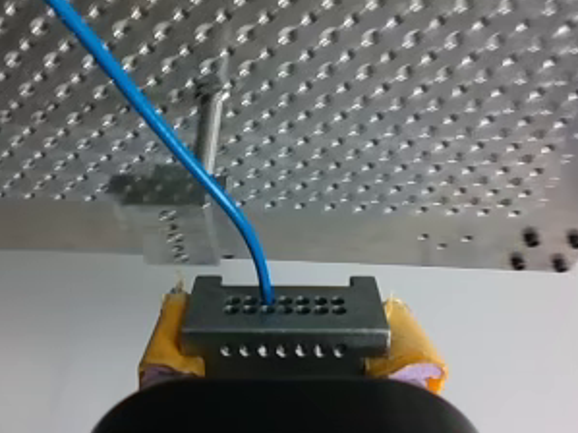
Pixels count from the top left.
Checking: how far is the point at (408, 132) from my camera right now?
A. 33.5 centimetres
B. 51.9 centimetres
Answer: A
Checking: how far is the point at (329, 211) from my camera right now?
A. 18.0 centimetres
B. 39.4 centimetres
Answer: B
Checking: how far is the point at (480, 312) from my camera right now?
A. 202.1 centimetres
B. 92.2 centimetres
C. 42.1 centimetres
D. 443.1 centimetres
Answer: B
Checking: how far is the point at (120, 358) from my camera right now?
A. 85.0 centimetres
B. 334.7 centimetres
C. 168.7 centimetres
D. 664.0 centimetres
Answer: A
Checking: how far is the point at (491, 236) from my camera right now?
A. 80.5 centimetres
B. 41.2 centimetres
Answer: B
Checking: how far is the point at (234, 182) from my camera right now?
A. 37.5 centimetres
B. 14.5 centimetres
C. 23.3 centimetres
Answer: A
